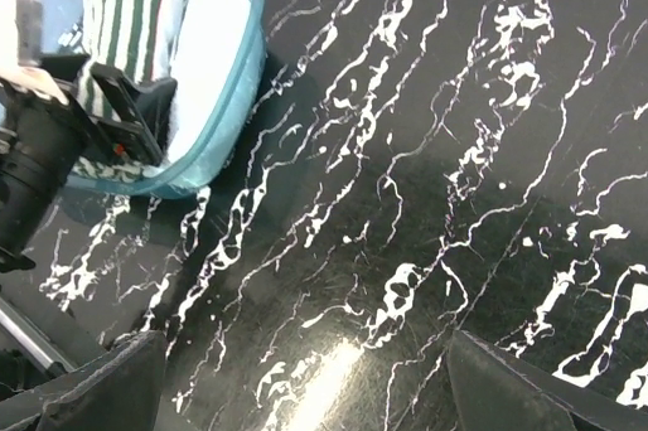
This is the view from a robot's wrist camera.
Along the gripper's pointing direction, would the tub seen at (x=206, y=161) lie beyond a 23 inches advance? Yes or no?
No.
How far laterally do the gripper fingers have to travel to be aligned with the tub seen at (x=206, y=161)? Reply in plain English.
Relative to the jaws, the side-to-side position of the tub seen at (x=206, y=161) is 3.4 inches left.
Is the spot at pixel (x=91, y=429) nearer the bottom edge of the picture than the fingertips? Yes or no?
Yes.
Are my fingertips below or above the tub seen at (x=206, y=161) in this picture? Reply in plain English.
The fingertips appear below the tub seen at (x=206, y=161) in the picture.
